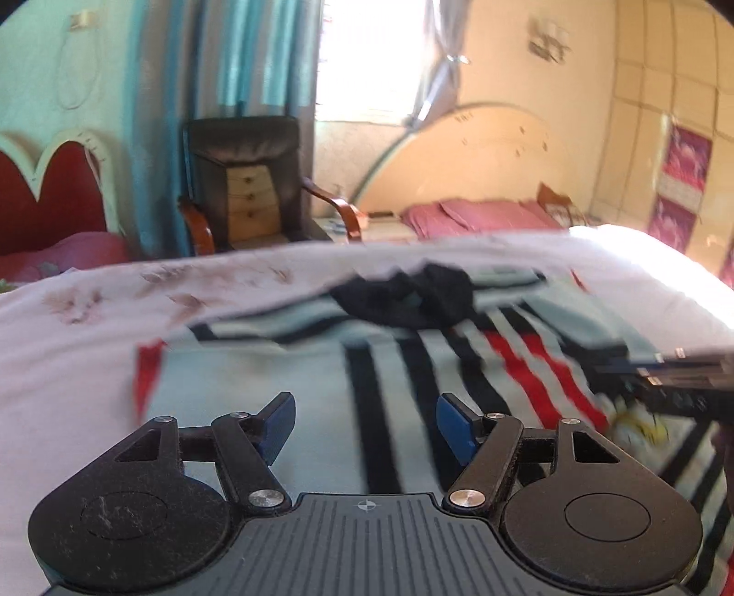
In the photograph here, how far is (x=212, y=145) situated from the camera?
39.41 inches

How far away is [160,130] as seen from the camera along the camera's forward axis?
99.6 cm

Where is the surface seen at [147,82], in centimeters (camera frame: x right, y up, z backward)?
(-81.3, 88.8, -85.9)

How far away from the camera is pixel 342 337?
10.14 inches

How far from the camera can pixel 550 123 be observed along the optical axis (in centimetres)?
178.8

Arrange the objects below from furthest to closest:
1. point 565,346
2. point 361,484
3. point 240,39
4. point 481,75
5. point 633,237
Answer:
point 481,75
point 240,39
point 633,237
point 565,346
point 361,484

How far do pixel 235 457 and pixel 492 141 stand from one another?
6.821 ft

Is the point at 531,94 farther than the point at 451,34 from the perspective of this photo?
Yes

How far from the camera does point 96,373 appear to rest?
190 millimetres

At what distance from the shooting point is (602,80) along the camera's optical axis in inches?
68.41

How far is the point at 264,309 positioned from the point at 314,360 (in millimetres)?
81

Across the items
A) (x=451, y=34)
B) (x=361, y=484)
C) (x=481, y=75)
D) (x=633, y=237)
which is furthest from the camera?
(x=481, y=75)

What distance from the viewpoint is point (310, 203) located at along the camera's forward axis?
4.577 feet

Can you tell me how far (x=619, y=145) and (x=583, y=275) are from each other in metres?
2.774

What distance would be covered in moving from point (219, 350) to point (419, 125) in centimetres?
166.1

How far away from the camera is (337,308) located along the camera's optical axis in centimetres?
28.5

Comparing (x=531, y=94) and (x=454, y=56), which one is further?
(x=531, y=94)

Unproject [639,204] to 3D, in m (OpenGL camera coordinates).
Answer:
(2.256, 0.954, -2.043)

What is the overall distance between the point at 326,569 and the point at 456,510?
0.029m

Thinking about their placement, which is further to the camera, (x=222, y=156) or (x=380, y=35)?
(x=380, y=35)

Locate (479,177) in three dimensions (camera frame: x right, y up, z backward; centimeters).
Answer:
(66.1, 82.6, -179.3)

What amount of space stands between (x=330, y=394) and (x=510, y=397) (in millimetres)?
114

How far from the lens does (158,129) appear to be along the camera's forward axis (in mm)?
989
